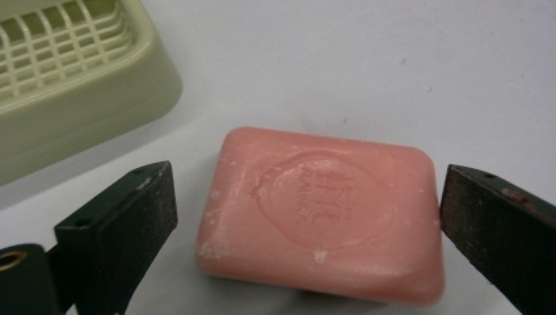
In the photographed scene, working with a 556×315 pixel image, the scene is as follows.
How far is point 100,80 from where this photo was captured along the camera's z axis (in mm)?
110

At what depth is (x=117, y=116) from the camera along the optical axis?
0.411 ft

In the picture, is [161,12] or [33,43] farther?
[161,12]

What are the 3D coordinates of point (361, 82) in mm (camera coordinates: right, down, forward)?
(44, -40, 151)

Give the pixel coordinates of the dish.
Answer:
[72, 72]

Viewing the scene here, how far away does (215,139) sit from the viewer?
134 millimetres

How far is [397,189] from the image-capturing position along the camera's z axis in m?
0.094

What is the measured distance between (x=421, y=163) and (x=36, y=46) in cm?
18.3

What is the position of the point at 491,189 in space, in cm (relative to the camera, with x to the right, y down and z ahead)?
(5.3, 0.8, 7.0)

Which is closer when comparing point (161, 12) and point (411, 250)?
point (411, 250)

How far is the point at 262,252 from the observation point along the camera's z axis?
8.4 cm

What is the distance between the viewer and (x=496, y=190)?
6.9 centimetres

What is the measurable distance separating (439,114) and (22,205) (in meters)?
0.194

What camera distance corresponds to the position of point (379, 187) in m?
0.094

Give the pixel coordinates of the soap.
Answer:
(321, 213)

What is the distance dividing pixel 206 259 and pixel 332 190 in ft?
0.145

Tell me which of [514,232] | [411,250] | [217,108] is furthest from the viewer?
[217,108]

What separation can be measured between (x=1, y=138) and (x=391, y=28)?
0.198 m

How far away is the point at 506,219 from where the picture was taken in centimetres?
6.6
